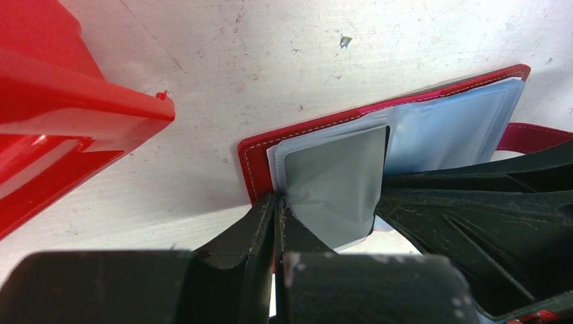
Do you think point (x=403, y=20) or point (x=201, y=35) is closer to the camera?
point (x=201, y=35)
Tell me: point (x=326, y=142) or point (x=314, y=28), which is nearer the camera?
point (x=314, y=28)
Camera-to-point (x=541, y=238) range? Measure in cm.
12.0 cm
Looking at this photo, is point (x=513, y=284) farther from the camera than point (x=72, y=172)?
yes
